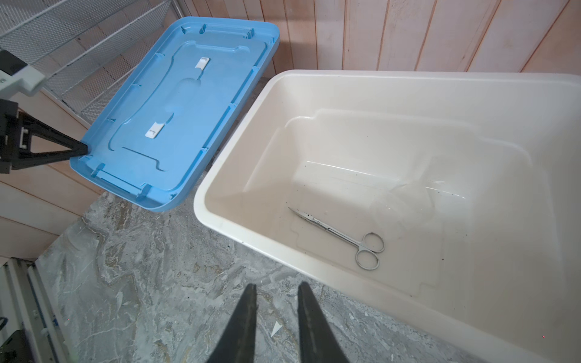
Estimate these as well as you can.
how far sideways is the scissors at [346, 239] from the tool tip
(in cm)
Estimate: 11.3 centimetres to the right.
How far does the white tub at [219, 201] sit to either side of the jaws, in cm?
6.2 centimetres to the left.
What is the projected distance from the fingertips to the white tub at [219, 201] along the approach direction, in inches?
Approx. 5.3 inches.
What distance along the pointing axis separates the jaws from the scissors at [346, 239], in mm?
Still 179 millimetres.
